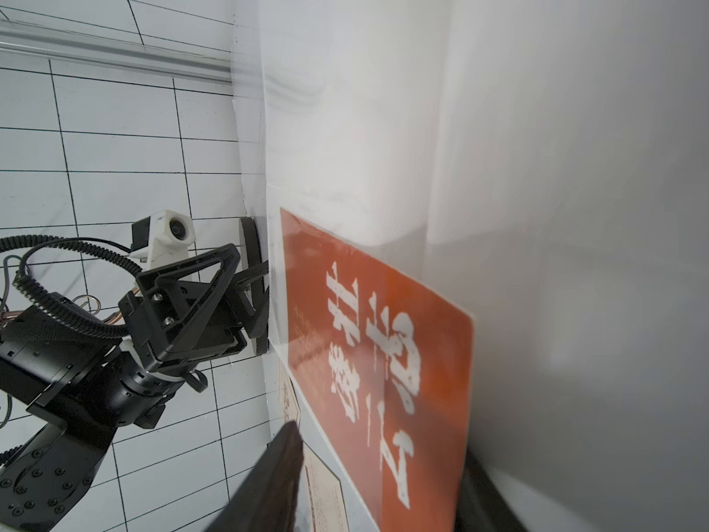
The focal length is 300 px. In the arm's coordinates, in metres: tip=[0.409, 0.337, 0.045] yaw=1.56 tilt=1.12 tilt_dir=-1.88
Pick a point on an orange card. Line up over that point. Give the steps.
Orange card: pixel (378, 337)
Where the gripper would land: (376, 433)
Gap right in the picture ≈ -0.002 m
Gap up in the picture ≈ 0.030 m
Picture right, in the arm's axes = (cos(yaw), sin(yaw)) = (cos(1.56), sin(1.56)) = (0.011, 1.000)
Picture up, in the arm's axes = (-sin(yaw), cos(yaw)) = (-1.000, 0.011)
Move = gap right * picture right + gap up * picture up = -0.002 * (0.011, 1.000) + 0.030 * (-1.000, 0.011) = (-0.030, -0.002) m
New position = tip + move = (0.409, 0.337) + (-0.030, -0.002) = (0.379, 0.335) m
Length of the move = sqrt((-0.030)^2 + (-0.002)^2) = 0.030 m
Lined up already (within 0.02 m)? 0.030 >= 0.02, so no
